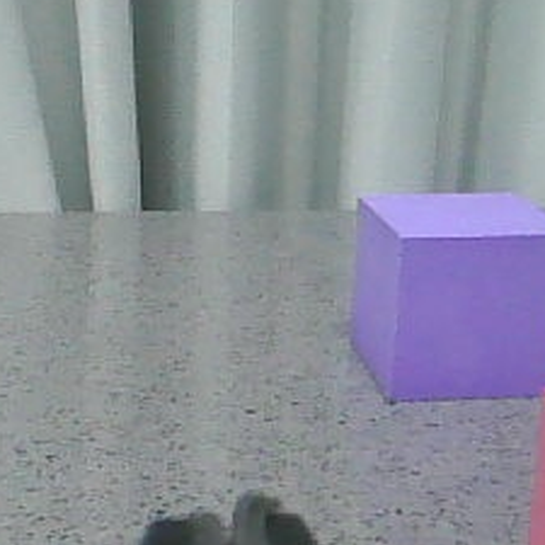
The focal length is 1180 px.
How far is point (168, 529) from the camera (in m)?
0.114
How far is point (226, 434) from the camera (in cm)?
38.5
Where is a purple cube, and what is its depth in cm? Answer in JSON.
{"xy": [459, 274], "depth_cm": 39.8}
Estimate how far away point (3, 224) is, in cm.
62.6
